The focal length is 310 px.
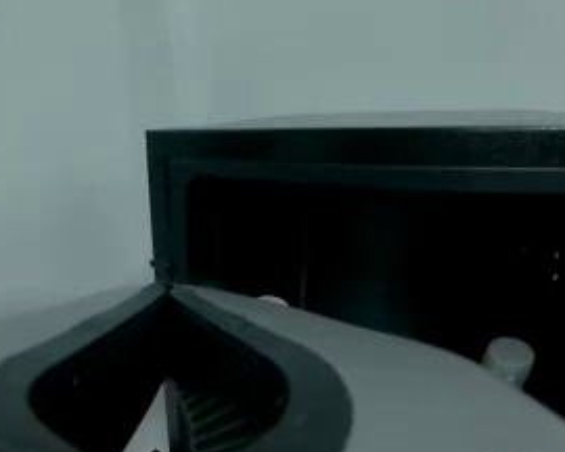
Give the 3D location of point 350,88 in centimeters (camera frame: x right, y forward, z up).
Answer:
(11.7, 48.4, 20.8)

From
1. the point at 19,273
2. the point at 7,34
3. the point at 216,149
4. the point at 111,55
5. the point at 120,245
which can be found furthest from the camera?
the point at 120,245

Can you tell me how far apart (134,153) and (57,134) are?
0.170 m

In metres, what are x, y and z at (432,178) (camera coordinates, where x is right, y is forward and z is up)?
(0.081, 0.173, 0.022)

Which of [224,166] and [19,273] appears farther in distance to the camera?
[19,273]

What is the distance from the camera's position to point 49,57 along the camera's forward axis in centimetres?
38.2

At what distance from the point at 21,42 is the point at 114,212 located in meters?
0.385

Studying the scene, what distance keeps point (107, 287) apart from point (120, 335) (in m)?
0.633

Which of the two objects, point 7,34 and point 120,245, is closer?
point 7,34

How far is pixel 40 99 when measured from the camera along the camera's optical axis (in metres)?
0.391

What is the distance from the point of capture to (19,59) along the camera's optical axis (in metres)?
0.334

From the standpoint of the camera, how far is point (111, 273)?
623 mm

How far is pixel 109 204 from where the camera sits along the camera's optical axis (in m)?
0.584

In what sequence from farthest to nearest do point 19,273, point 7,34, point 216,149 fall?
1. point 19,273
2. point 7,34
3. point 216,149

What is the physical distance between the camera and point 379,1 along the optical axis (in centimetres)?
41.9

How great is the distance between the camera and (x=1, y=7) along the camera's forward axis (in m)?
0.273

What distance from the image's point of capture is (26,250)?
42.8cm

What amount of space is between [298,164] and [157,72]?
46.1cm

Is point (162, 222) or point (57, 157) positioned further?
point (57, 157)

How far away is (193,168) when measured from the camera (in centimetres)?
21.5

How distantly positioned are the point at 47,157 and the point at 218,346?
1.730 feet

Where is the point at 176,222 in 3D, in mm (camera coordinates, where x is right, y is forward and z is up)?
(-79, 235, 0)

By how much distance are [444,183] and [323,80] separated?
1.252 feet
